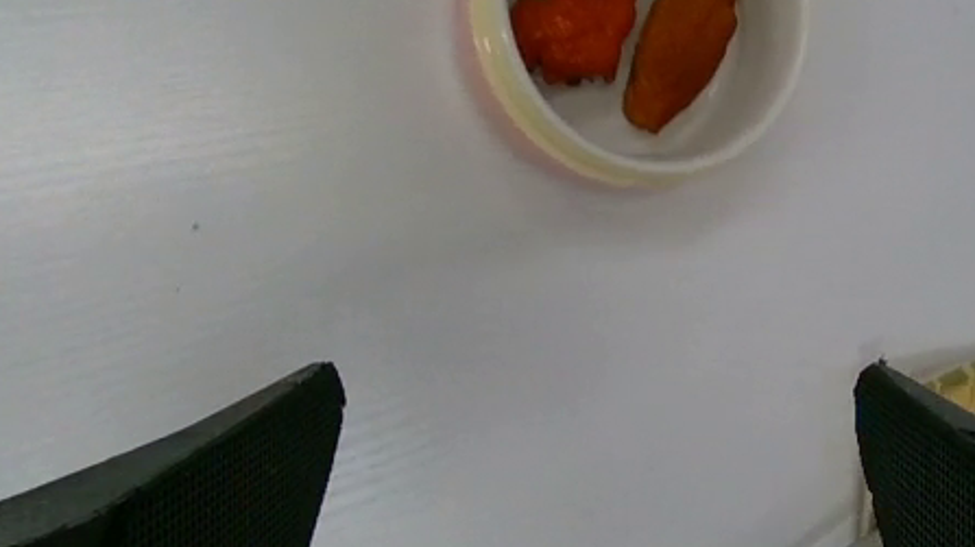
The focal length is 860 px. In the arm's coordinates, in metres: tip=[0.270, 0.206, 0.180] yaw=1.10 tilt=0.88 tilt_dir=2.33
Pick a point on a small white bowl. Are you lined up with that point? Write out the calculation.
Small white bowl: at (504, 68)
Spot straight below the gripper: (416, 302)
Error right in the image: about 0.017 m
Error up in the image: about 0.074 m
Image right, in the arm's axes = (cos(yaw), sin(yaw)) = (cos(1.10), sin(1.10)) = (0.454, 0.891)
Image up, in the arm's axes = (-sin(yaw), cos(yaw)) = (-0.891, 0.454)
Move = error right * image right + error up * image up = 0.017 * (0.454, 0.891) + 0.074 * (-0.891, 0.454) = (-0.058, 0.049) m
Target = tip + move = (0.270, 0.206) + (-0.058, 0.049) = (0.212, 0.255) m
Length of the move = sqrt((-0.058)^2 + 0.049^2) = 0.076 m
Lined up (within 0.02 m)? 0.076 >= 0.02, so no
